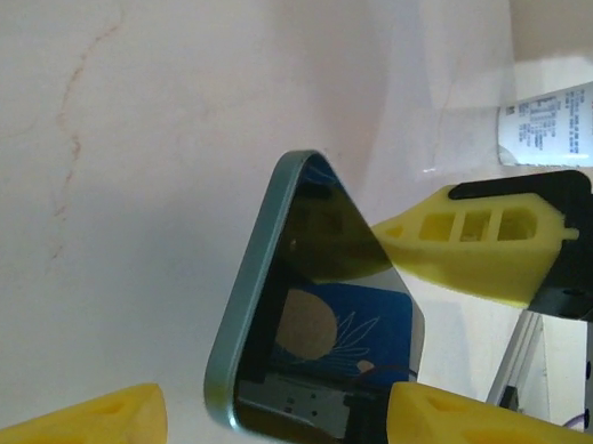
**Question:** What's the lateral misalignment of the phone near x=314, y=308 relative to the jaws, in centimeters? Format: JSON Positive means left.
**Answer:** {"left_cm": -1.2}

**Question:** Is the phone near x=314, y=308 still farther away than 3 cm along the line the tool tip is pointing? Format: JSON
**Answer:** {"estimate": true}

